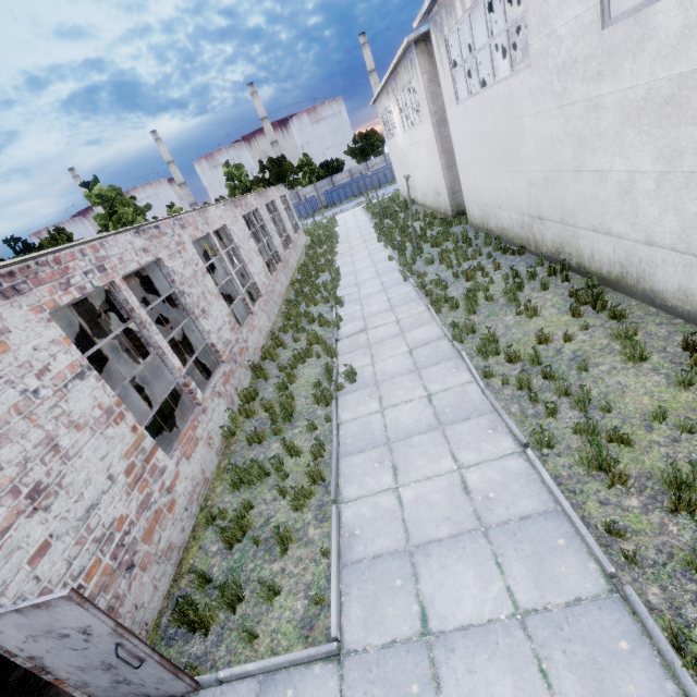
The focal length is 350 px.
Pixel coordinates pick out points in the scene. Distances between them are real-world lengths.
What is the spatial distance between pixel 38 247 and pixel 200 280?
25.2 metres

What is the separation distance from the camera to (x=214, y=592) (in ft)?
16.9

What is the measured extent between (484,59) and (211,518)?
17745mm

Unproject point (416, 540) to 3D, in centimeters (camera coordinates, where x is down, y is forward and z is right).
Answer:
(260, 472, 92)

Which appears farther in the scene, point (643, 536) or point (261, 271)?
point (261, 271)

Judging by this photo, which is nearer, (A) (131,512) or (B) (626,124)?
(A) (131,512)

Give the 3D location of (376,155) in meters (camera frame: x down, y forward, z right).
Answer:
(-30.66, 55.28, 4.41)

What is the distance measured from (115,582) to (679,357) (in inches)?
361

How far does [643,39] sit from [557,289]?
4.89 m

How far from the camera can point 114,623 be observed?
339 centimetres

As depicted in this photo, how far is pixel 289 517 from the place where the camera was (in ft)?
19.1

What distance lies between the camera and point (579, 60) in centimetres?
669

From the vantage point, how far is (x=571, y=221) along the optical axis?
8.68 m

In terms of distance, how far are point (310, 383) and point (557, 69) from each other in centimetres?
882

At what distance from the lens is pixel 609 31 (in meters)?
5.87

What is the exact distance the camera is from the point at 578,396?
551cm

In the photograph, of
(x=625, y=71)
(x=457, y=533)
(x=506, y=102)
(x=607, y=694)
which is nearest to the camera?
(x=607, y=694)

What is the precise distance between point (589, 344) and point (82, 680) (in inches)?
352

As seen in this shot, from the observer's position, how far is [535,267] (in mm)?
9688

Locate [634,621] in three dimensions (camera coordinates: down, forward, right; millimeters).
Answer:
(2595, 3314, 2719)

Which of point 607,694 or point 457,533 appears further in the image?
point 457,533

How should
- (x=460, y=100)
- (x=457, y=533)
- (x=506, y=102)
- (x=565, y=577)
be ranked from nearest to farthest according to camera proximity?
(x=565, y=577), (x=457, y=533), (x=506, y=102), (x=460, y=100)

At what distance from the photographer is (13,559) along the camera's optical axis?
148 inches
